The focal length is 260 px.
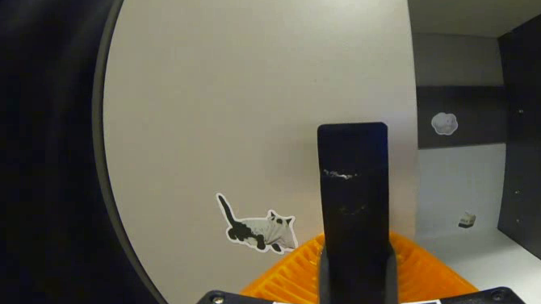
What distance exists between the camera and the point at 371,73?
0.394 feet

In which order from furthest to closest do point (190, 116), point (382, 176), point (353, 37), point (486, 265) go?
point (486, 265) → point (190, 116) → point (353, 37) → point (382, 176)

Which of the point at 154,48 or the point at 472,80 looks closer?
the point at 154,48

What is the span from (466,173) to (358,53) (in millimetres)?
409

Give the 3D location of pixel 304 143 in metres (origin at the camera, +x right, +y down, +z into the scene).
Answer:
(0.018, -0.005, 0.140)

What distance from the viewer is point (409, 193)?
0.123 meters

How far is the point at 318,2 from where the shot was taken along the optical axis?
12.4cm

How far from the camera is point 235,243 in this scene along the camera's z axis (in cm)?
17.0

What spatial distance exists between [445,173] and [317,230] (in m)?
0.371

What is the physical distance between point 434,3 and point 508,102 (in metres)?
0.267

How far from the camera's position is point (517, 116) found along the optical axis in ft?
0.936

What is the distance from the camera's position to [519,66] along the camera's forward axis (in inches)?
9.90

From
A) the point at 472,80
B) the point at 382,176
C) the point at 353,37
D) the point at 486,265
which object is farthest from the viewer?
the point at 472,80

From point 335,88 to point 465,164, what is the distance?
0.399 m

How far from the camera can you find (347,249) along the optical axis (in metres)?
0.106

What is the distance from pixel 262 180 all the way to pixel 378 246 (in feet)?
0.254

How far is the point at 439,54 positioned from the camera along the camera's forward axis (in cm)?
34.5

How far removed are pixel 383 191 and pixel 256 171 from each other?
78 mm

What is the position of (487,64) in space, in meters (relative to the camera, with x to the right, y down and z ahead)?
(0.373, -0.172, 0.310)

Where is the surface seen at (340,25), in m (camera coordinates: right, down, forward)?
(0.034, -0.079, 0.122)

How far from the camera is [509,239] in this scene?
290 mm

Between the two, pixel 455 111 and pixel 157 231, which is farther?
pixel 455 111

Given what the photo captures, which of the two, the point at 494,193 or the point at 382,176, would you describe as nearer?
the point at 382,176
